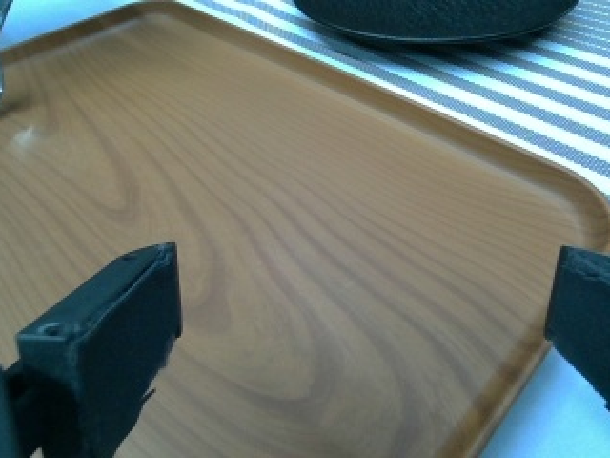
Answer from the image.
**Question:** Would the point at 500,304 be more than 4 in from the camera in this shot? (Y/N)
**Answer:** Y

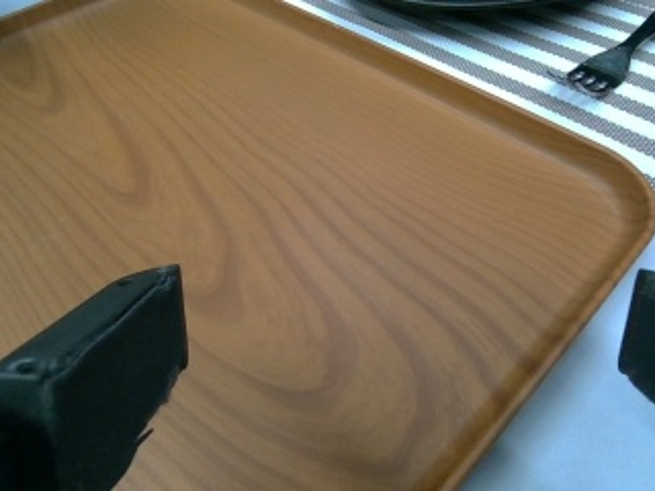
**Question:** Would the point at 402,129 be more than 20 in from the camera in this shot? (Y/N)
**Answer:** N

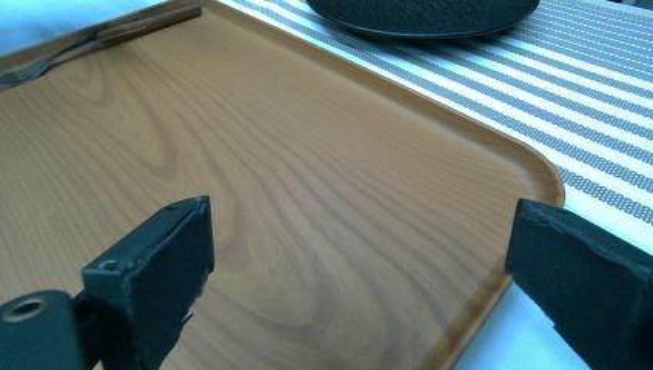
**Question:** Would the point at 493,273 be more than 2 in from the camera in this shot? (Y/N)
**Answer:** Y

